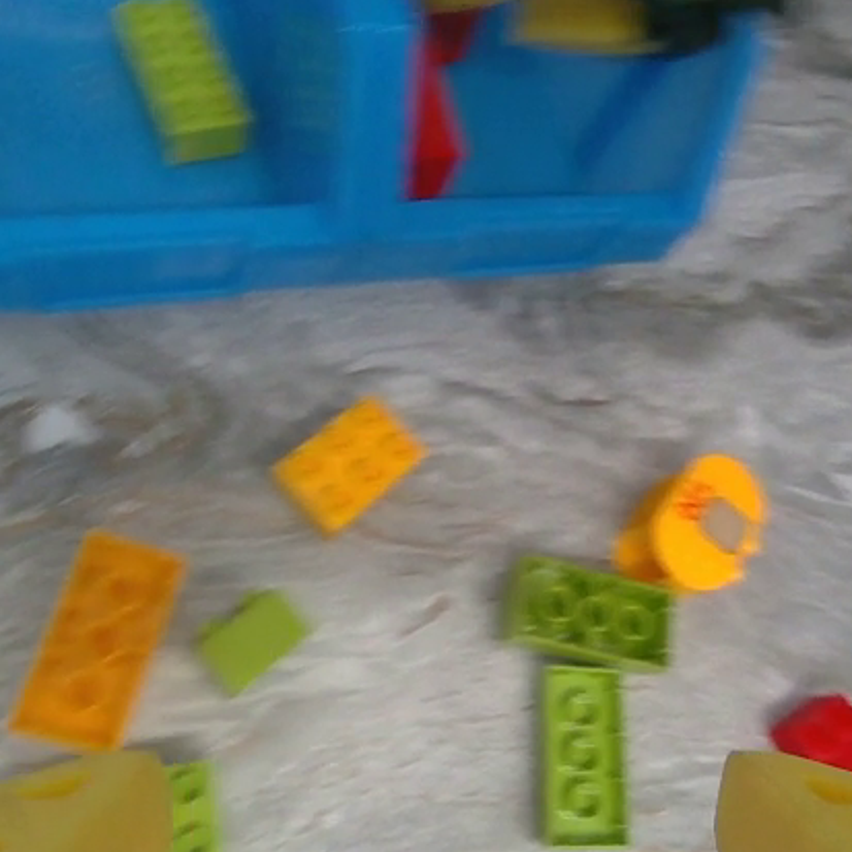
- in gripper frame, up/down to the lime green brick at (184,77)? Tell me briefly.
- A correction of 8.3 centimeters up.
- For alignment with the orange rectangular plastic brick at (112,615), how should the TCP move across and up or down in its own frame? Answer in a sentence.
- To line the gripper up with the orange rectangular plastic brick at (112,615) in its own frame, it should move 10.2 centimeters left and 7.1 centimeters down.
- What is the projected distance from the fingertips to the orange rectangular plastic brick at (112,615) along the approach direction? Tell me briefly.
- 14.0 centimeters along the approach axis.
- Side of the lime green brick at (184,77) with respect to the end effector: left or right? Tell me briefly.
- Looks like left.
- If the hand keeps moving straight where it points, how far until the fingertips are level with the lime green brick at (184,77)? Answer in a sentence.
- The lime green brick at (184,77) is 28.8 centimeters ahead.
